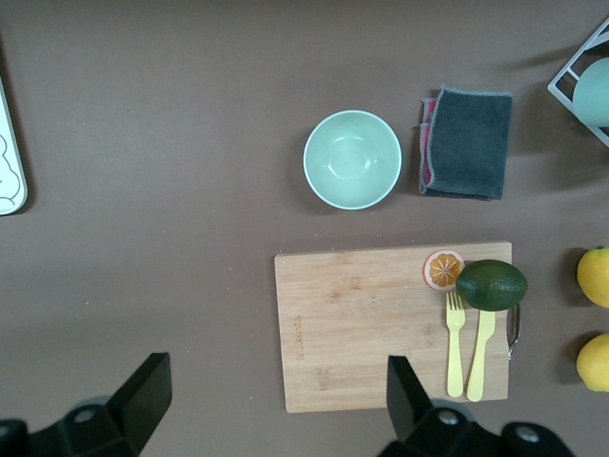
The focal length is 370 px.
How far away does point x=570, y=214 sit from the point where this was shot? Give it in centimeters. 51.1 cm
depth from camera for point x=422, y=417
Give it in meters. 0.111 m
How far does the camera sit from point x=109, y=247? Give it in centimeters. 51.8 cm
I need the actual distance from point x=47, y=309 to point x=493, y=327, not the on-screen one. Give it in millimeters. 644 mm
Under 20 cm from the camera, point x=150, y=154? nope
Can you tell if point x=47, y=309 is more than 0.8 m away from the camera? nope
